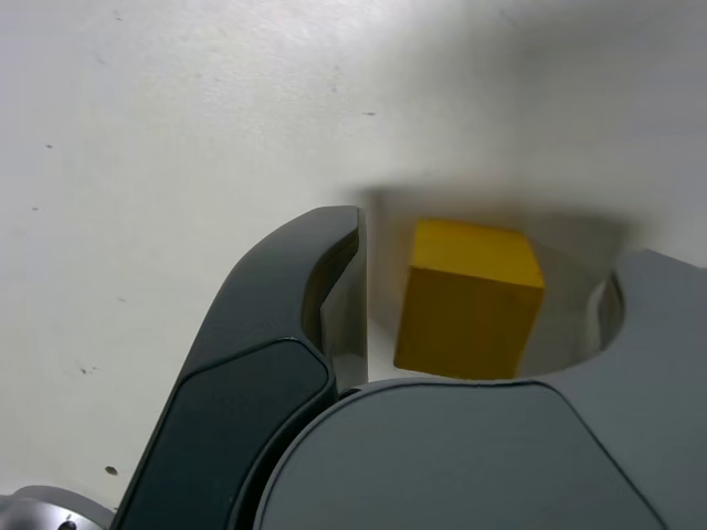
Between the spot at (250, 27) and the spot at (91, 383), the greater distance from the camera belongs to the spot at (91, 383).
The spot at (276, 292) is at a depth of 8.6 centimetres.
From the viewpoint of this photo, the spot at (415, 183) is 15.4 centimetres away.
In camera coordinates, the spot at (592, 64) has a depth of 12.5 centimetres.
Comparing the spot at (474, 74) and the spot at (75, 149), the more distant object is the spot at (75, 149).
